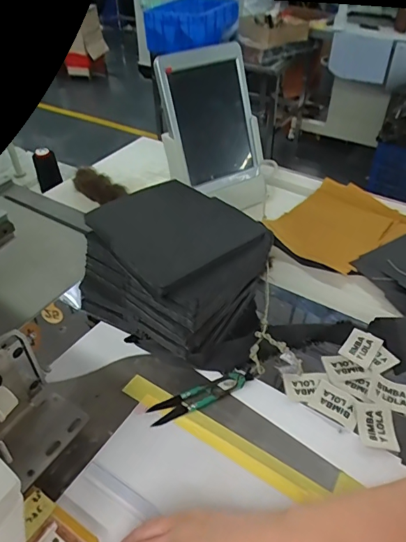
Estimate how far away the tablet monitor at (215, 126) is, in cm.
63.8
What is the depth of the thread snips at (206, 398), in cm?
43.7
